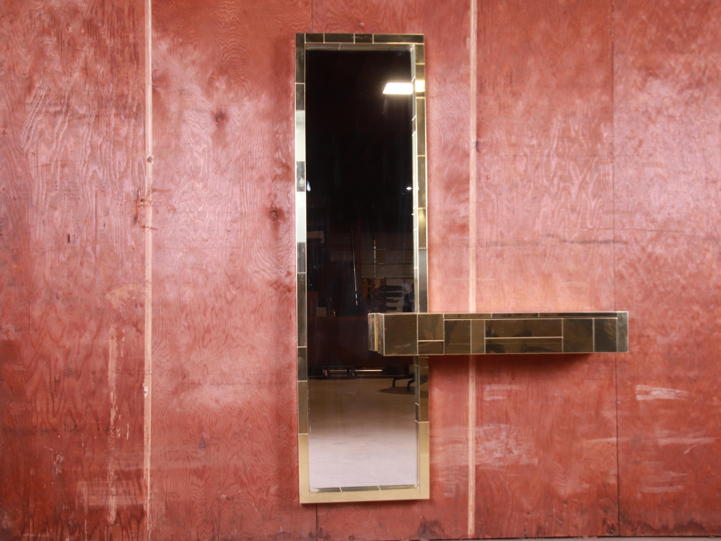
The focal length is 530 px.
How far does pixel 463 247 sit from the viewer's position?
192 centimetres

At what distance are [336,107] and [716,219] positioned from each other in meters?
1.47

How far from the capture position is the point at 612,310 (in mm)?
1929

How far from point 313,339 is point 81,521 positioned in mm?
1034

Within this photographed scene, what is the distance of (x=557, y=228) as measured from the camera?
193 centimetres

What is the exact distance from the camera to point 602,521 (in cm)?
191

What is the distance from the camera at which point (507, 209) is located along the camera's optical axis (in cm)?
192

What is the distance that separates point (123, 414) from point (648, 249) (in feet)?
6.53

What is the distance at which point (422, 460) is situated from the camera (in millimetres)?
1860

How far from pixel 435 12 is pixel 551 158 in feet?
2.24

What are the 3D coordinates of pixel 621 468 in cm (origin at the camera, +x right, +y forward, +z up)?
(95, 191, -72)

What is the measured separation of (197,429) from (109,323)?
0.49 meters

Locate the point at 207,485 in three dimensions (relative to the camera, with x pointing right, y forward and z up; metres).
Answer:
(-0.54, 1.87, -0.76)

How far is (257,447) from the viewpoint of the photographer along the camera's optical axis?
1.88 m

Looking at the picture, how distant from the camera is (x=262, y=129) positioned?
189 cm

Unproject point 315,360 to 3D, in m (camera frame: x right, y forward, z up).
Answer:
(-0.16, 1.85, -0.32)

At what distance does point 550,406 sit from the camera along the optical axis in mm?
1920

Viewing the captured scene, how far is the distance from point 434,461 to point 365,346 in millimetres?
497
